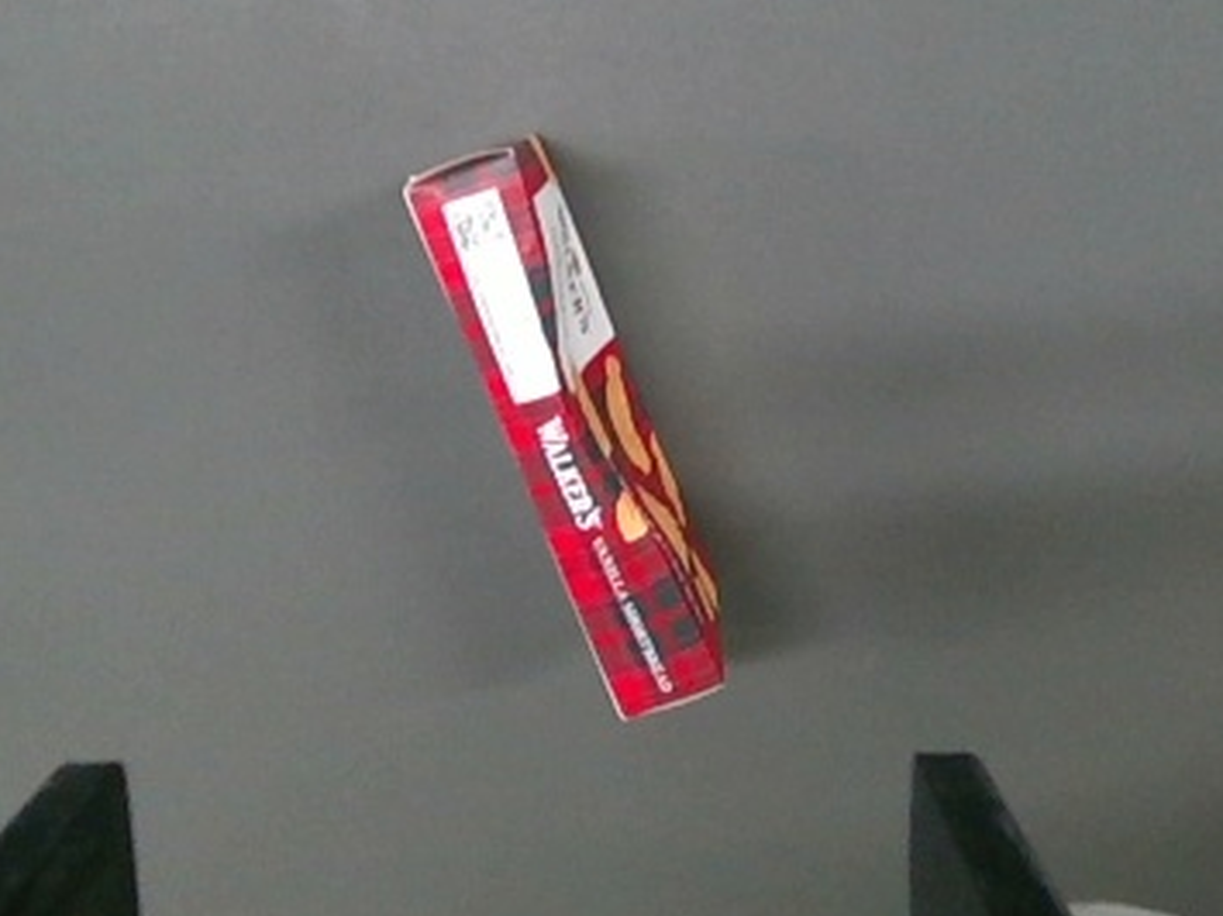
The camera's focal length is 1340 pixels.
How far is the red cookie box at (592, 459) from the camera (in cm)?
49.6
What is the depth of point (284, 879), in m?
0.633
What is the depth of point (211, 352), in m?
0.578
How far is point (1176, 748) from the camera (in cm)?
59.2
